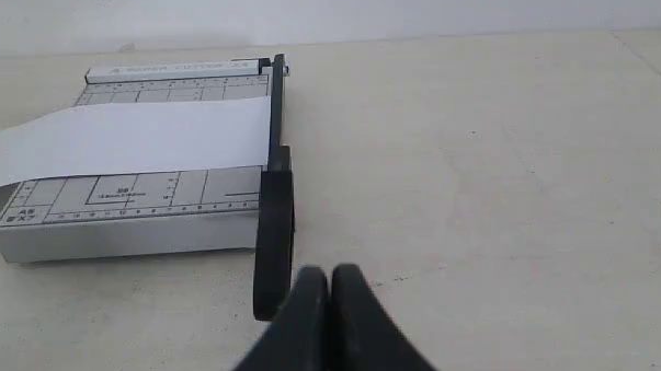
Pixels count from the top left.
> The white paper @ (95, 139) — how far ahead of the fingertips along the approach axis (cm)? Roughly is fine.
For the fingertips to be even with the white paper @ (95, 139), the arm must advance 31 cm.
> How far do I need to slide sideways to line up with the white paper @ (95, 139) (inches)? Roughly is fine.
Lining my fingers up with the white paper @ (95, 139) takes a sideways move of 7 in to the left.
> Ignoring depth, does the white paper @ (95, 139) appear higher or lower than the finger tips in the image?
In the image, the white paper @ (95, 139) appears higher than the finger tips.
